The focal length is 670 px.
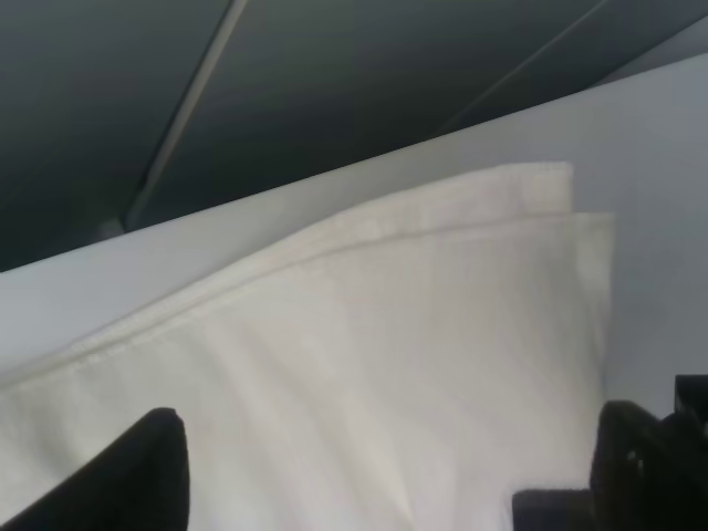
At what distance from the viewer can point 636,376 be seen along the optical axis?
516 millimetres

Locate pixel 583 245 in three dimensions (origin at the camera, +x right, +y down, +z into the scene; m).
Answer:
(0.179, -0.013, 0.524)

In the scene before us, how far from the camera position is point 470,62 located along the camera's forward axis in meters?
0.707

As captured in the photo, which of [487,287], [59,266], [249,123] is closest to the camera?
[59,266]

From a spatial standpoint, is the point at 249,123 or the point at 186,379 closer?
the point at 186,379

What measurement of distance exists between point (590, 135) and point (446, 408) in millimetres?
278

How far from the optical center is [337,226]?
1.393ft

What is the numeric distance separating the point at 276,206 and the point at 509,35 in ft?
1.264

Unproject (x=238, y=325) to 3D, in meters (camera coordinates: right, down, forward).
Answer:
(-0.064, 0.035, 0.375)

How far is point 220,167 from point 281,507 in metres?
0.463

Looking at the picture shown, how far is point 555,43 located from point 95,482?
0.749 metres

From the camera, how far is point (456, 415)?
42.9 cm

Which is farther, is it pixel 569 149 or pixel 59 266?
pixel 569 149

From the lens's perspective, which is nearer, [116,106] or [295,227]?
[295,227]

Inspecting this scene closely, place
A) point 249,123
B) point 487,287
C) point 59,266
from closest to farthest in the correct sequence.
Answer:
point 59,266 < point 487,287 < point 249,123

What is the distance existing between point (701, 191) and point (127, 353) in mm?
520

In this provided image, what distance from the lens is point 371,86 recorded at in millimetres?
673

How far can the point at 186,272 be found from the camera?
14.65 inches

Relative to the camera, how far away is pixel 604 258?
529mm

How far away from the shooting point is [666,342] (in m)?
0.541

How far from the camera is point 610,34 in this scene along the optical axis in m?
0.767

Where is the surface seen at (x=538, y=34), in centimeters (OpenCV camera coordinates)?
(19.1, -23.5, 70.1)

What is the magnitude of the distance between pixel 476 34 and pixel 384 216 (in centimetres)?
29.1
